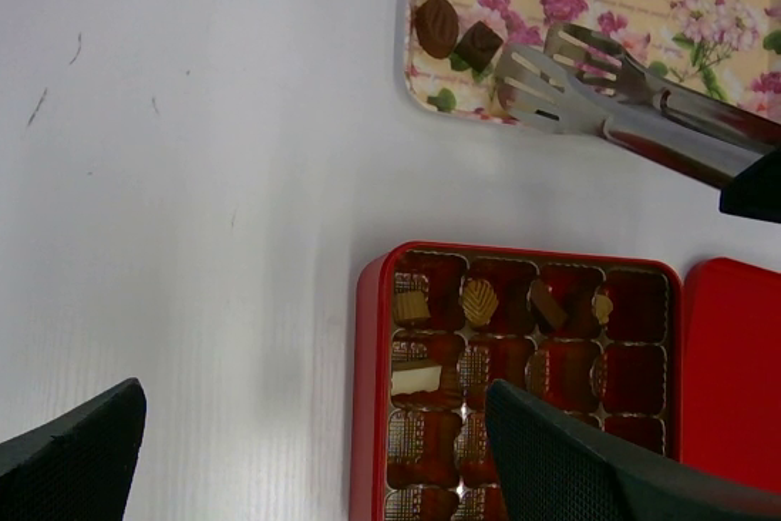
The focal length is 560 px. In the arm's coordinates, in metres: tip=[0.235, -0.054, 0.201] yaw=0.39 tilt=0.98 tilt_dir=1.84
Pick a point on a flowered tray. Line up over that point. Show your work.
Flowered tray: pixel (710, 39)
Spot straight below the gripper: (261, 388)
Offset right in the picture ≈ 0.317 m
Offset up in the picture ≈ 0.248 m
Picture right, in the arm's axes = (cos(yaw), sin(yaw)) = (cos(0.39), sin(0.39)) = (0.925, 0.380)
Picture up, in the arm's axes = (-sin(yaw), cos(yaw)) = (-0.380, 0.925)
Move = offset right · picture right + offset up · picture up = 0.317 · (0.925, 0.380) + 0.248 · (-0.380, 0.925) = (0.199, 0.350) m
Goal = tip + move = (0.235, -0.054) + (0.199, 0.350) = (0.434, 0.296) m
Length of the move = √(0.199² + 0.350²) = 0.403 m
Lined up to begin with (within 0.02 m)? 0.403 ≥ 0.02, so no
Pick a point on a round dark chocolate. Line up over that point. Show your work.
Round dark chocolate: pixel (434, 17)
Spot straight below the gripper: (261, 388)
Offset right in the picture ≈ 0.104 m
Offset up in the picture ≈ 0.232 m
Picture right, in the arm's axes = (cos(yaw), sin(yaw)) = (cos(0.39), sin(0.39)) = (0.925, 0.380)
Picture up, in the arm's axes = (-sin(yaw), cos(yaw)) = (-0.380, 0.925)
Move = offset right · picture right + offset up · picture up = 0.104 · (0.925, 0.380) + 0.232 · (-0.380, 0.925) = (0.008, 0.254) m
Goal = tip + move = (0.235, -0.054) + (0.008, 0.254) = (0.243, 0.200) m
Length of the move = √(0.008² + 0.254²) = 0.254 m
Lined up to begin with (within 0.02 m)? 0.254 ≥ 0.02, so no
